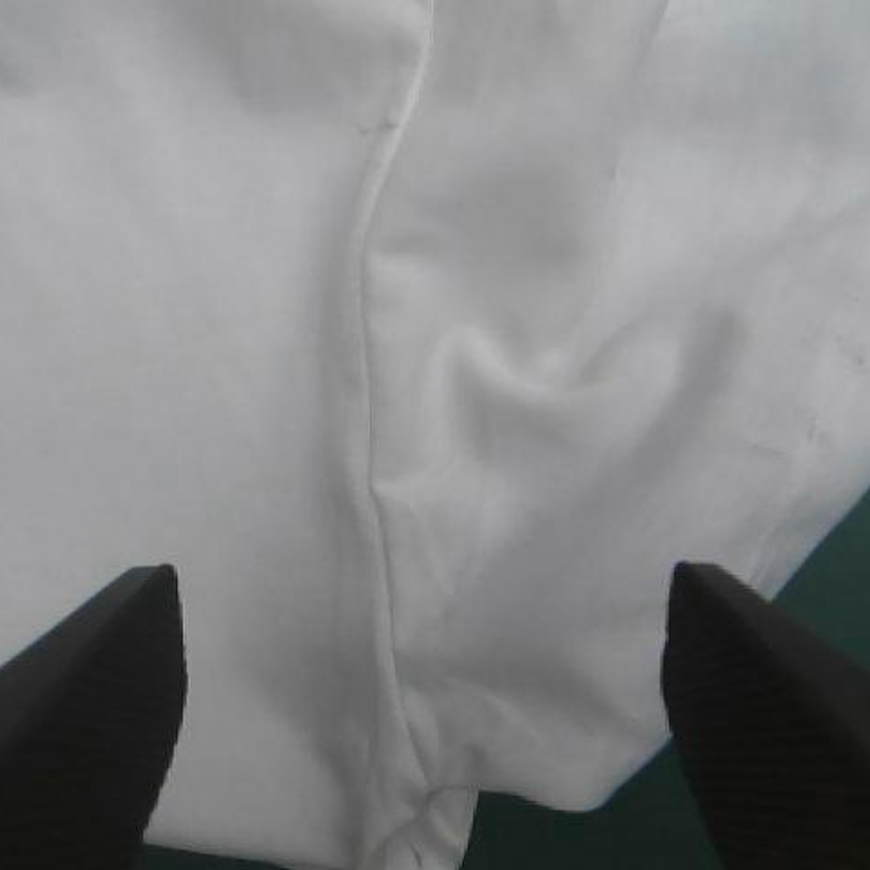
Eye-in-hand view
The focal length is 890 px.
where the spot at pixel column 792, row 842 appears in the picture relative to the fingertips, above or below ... below
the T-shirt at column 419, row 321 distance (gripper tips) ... 0.078 m
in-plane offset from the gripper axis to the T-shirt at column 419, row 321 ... right: 0.001 m and up: 0.022 m
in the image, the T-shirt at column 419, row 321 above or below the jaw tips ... above
